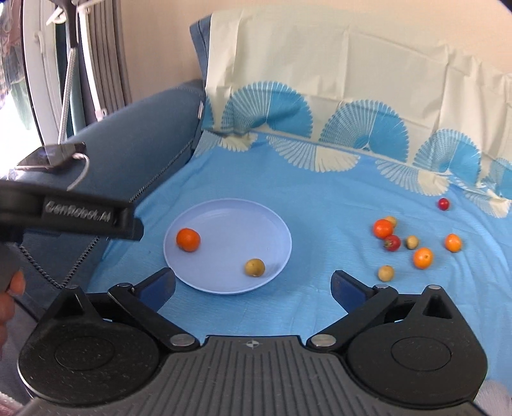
Is the pale blue plate seen at (237, 231) narrow enough for a 0.45 metres grip?
yes
If the red fruit seen at (392, 242) is your reference, is the phone seen at (57, 152) up or down in this image?
up
Getting the pale blue plate seen at (237, 231) to the red fruit seen at (392, 242) means moving it which way on screen, right or left?
right
State whether the phone seen at (57, 152) lies to the right or left of the pale blue plate seen at (237, 231) as seen in the image.
left
with the pale blue plate seen at (237, 231) as reference, is the phone seen at (57, 152) up or down in the image
up
